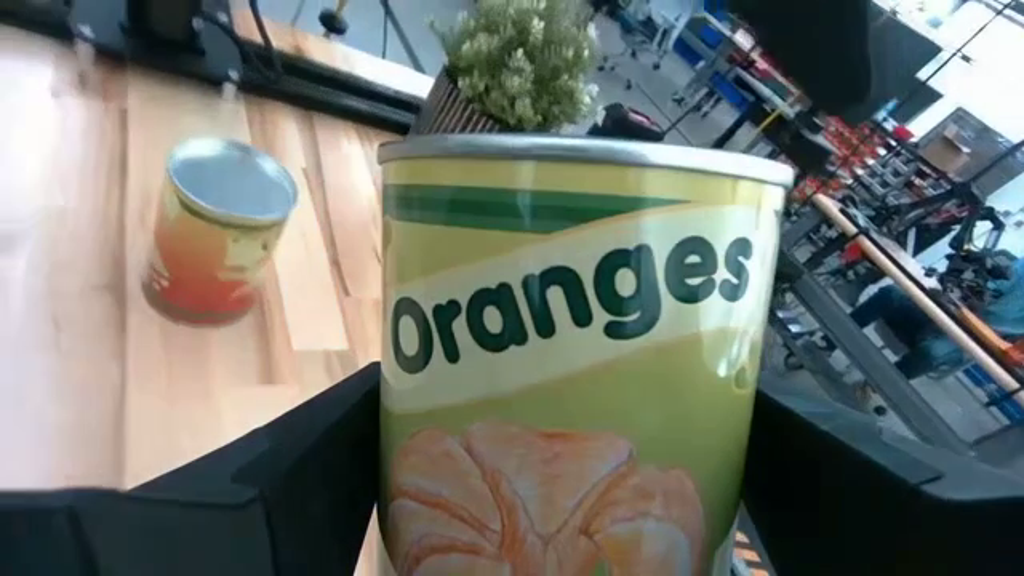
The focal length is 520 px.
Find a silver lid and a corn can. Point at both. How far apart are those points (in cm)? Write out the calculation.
Silver lid: pixel (524, 146), depth: about 6.5 cm
Corn can: pixel (229, 194), depth: about 28.3 cm
Difference in the image plane: about 15.8 cm
Depth difference = 28.3 - 6.5 = 21.8 cm
Distance = sqrt(difference in the image plane^2 + depth difference^2) = sqrt(15.8^2 + 21.8^2) = 26.9 cm
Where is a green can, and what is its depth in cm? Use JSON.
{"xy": [581, 247], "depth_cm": 6.6}
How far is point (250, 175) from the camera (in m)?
0.30
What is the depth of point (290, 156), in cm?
48.8
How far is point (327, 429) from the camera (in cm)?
7.4
